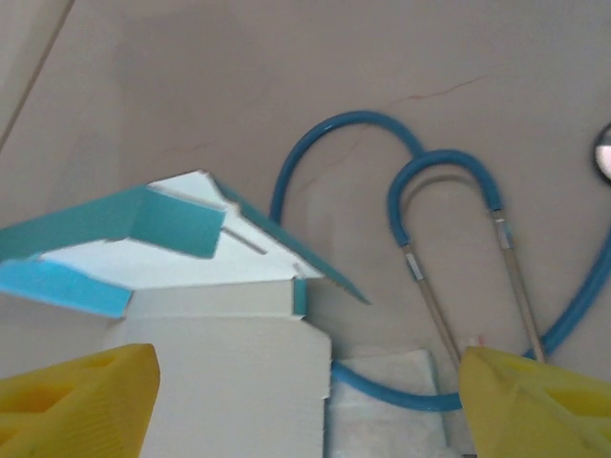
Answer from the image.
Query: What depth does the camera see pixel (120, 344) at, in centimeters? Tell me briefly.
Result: From where the picture was taken, pixel (120, 344) is about 34 centimetres away.
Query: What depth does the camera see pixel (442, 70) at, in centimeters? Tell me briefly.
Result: From where the picture was taken, pixel (442, 70) is about 27 centimetres away.
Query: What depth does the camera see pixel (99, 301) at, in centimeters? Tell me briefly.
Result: From where the picture was taken, pixel (99, 301) is about 32 centimetres away.
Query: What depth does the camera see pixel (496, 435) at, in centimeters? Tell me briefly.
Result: From where the picture was taken, pixel (496, 435) is about 8 centimetres away.
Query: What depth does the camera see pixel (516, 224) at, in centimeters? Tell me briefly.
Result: From where the picture was taken, pixel (516, 224) is about 22 centimetres away.
